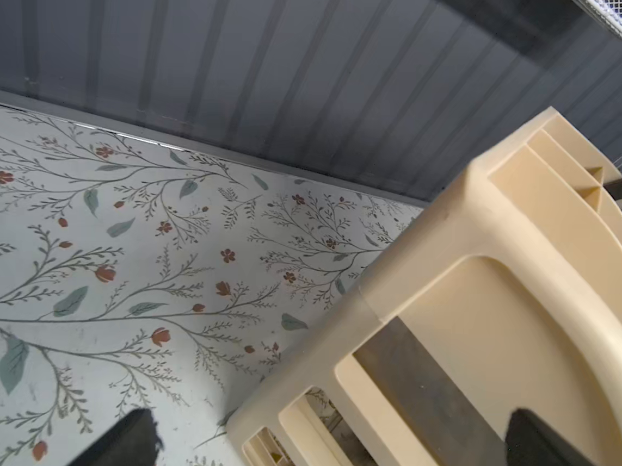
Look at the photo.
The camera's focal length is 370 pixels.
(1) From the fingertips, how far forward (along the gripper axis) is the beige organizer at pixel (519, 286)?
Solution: roughly 51 mm
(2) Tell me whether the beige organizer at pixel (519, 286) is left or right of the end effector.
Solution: right
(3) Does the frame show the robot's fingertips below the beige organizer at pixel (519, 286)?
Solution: yes
